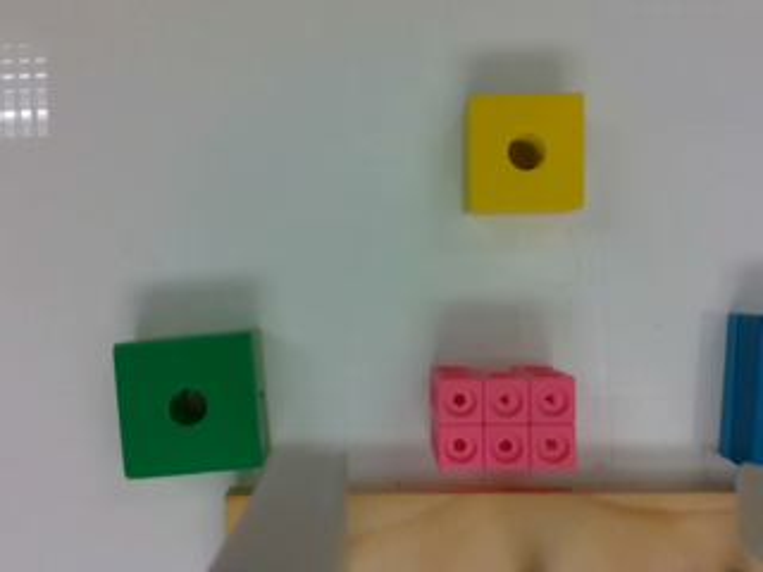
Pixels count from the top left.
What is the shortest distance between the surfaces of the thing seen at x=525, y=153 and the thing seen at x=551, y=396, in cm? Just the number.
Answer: 7.1
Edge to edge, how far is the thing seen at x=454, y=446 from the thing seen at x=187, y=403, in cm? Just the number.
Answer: 7.3
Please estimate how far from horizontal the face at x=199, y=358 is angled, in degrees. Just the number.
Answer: 1
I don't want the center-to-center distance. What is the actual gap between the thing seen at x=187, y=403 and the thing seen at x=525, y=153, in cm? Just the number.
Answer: 10.8
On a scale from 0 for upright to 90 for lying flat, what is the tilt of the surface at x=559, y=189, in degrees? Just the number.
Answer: 88
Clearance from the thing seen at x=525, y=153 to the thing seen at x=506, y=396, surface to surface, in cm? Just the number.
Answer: 6.9
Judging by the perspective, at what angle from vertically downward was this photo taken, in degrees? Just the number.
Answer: 2
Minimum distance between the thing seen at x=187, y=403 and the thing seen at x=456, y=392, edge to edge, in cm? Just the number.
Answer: 7.4
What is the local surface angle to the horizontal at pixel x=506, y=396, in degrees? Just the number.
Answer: 1
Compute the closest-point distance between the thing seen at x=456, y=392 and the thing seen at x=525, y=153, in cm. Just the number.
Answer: 7.0
